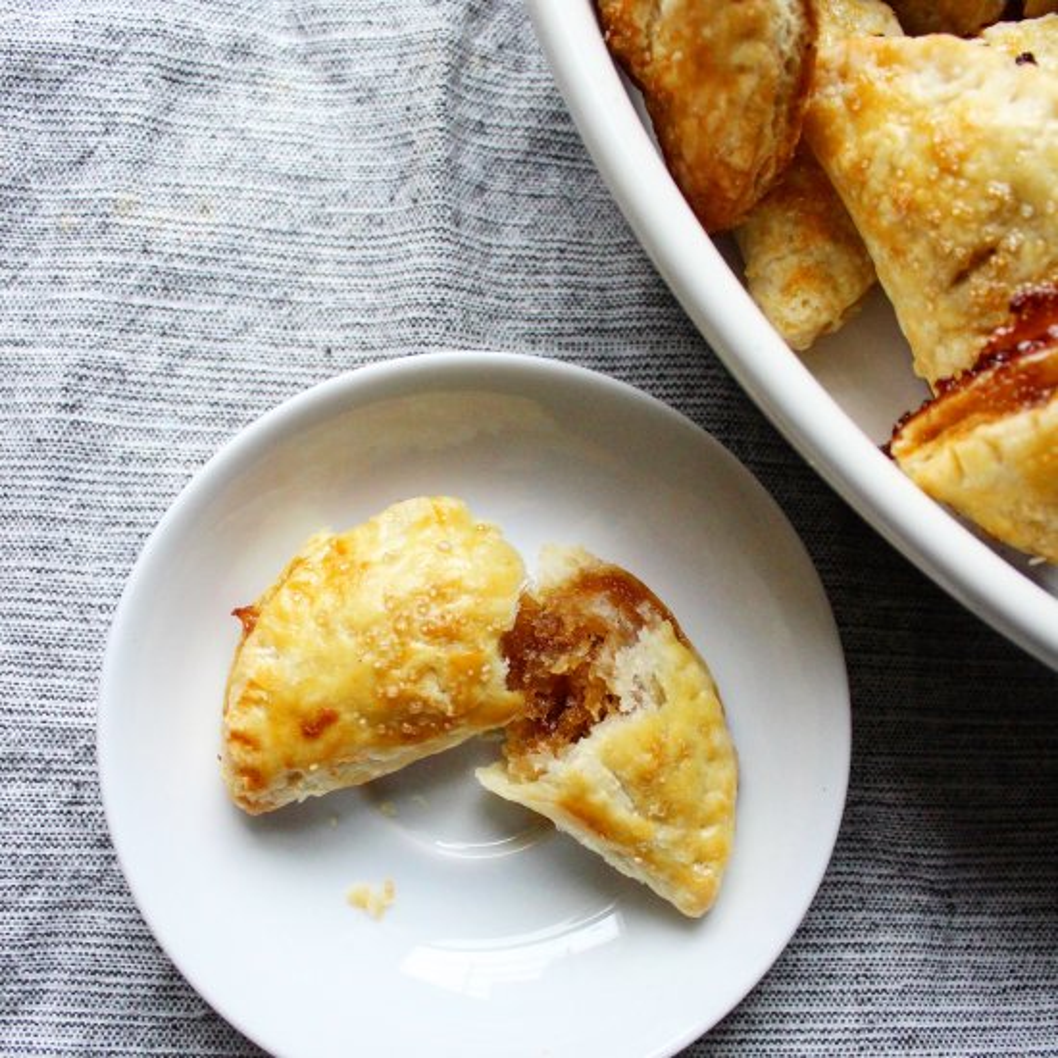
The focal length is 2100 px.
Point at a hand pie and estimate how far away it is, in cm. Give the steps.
Location: (620, 730)
Opposite edges: (547, 549), (697, 914)
Size in pixels = sqrt((697 - 547)**2 + (914 - 549)**2) = 395 px
True size ~ 7.4 cm
Depth = focal length * true size / size in pixels = 2100 * 7.4 / 395 = 39.3 cm
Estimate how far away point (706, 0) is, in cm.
33.8
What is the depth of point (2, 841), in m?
0.41
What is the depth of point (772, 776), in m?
0.40
